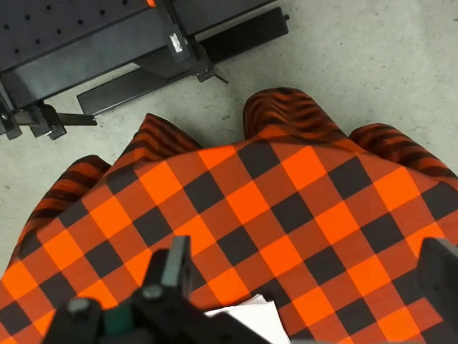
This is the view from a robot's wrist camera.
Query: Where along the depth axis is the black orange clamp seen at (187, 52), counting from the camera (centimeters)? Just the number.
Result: 39.6
